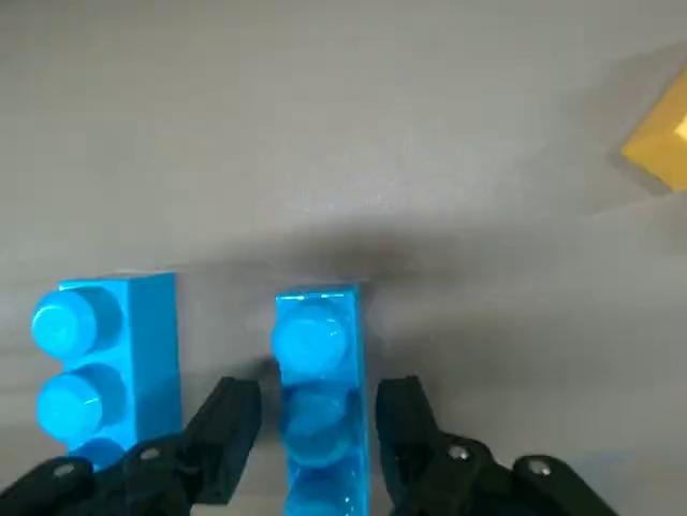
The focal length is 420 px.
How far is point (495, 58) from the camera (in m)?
0.19
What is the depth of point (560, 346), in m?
0.19
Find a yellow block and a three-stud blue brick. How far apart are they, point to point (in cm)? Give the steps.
Yellow block: pixel (657, 145), depth: about 16.0 cm
Three-stud blue brick: pixel (111, 327), depth: about 16.1 cm
Offset in the image plane: about 22.5 cm
Depth offset = 16.1 - 16.0 = 0.1 cm
Straight-line distance = sqrt(offset in the image plane^2 + depth offset^2) = sqrt(22.5^2 + 0.1^2) = 22.5 cm
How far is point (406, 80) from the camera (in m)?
0.19
